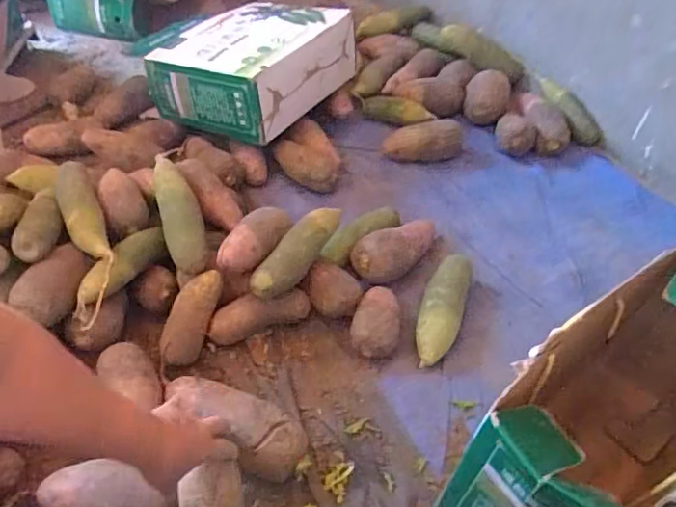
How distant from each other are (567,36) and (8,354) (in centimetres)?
115.1

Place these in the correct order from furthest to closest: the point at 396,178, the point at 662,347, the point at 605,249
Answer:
the point at 396,178 → the point at 605,249 → the point at 662,347

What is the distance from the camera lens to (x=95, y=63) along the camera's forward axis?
1273mm

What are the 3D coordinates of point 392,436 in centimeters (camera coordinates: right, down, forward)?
(7.0, 23.9, 72.8)

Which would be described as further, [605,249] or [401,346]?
[605,249]

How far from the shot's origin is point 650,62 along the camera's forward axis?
98.3 cm

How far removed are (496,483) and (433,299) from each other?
343 mm

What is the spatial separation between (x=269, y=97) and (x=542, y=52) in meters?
0.615

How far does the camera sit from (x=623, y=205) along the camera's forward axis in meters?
1.022

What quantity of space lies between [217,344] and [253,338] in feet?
0.178

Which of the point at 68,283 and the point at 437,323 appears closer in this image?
the point at 68,283

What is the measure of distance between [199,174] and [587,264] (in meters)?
0.646

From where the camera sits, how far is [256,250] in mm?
778

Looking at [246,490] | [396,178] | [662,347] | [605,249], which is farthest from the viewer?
[396,178]

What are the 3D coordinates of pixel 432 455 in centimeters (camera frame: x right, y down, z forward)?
(12.0, 26.0, 71.8)

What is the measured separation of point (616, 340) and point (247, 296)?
1.640 ft

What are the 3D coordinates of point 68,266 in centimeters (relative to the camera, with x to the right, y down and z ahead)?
(-36.3, 1.8, 71.7)

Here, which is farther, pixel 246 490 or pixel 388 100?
pixel 388 100

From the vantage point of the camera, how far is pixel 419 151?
1.094m

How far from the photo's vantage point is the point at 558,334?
531 mm

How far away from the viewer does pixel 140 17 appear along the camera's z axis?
1227 mm

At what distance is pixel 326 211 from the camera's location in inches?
32.95

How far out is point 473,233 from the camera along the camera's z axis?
38.06 inches
